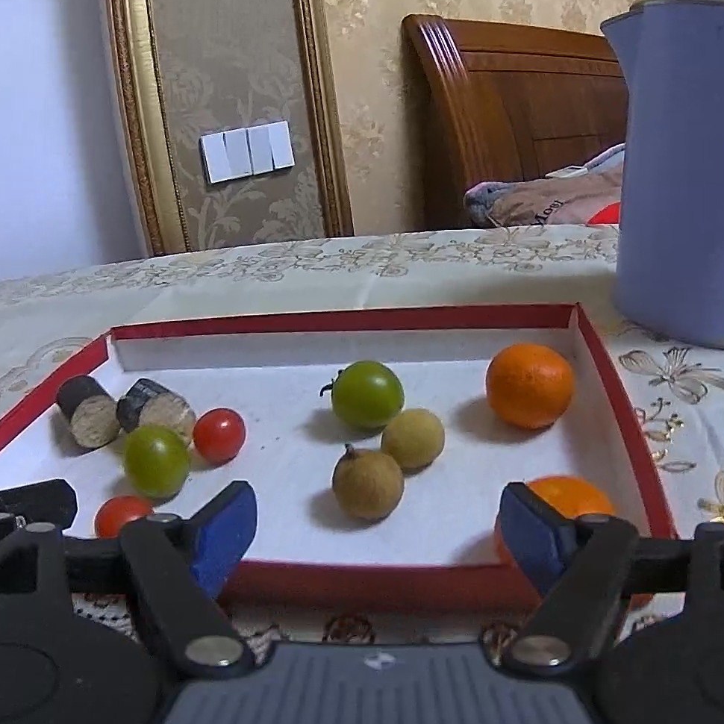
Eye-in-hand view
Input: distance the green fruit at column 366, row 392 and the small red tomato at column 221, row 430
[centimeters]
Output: 7.4 cm
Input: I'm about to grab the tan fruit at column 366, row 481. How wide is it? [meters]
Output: 0.029 m
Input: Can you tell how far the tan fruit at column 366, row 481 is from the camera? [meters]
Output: 0.217 m
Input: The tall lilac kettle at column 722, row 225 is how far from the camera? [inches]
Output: 11.6 in
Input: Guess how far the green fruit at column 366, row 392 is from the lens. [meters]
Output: 0.268 m
